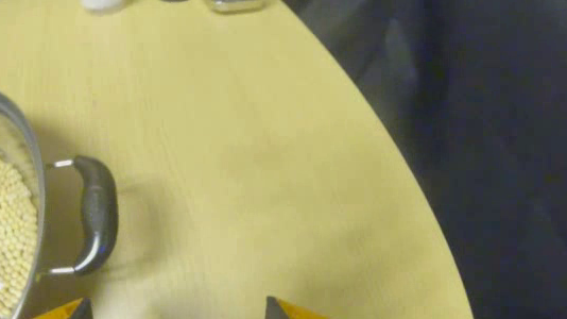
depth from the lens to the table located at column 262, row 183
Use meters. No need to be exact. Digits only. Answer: 0.27
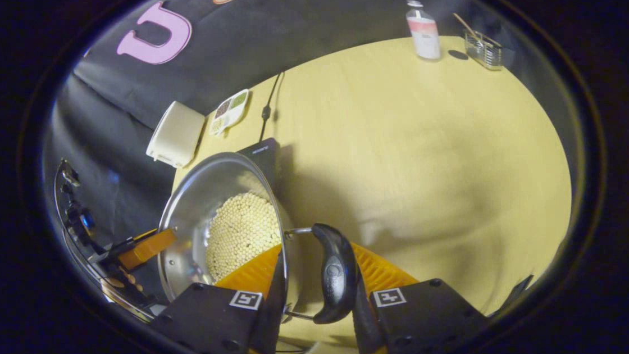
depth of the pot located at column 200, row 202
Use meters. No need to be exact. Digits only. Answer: 0.27
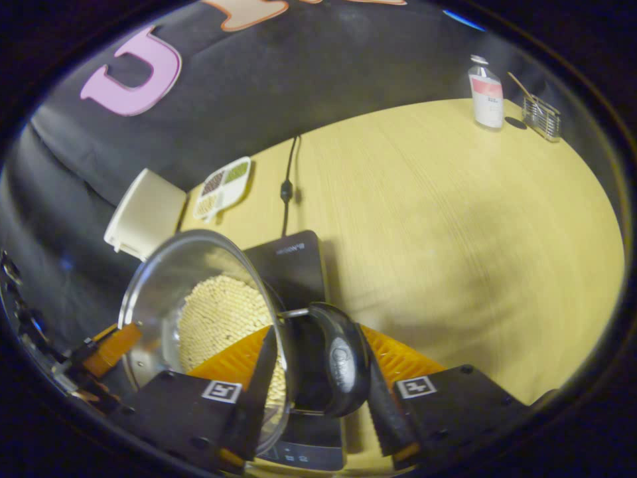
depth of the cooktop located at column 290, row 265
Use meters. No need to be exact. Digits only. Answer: 0.21
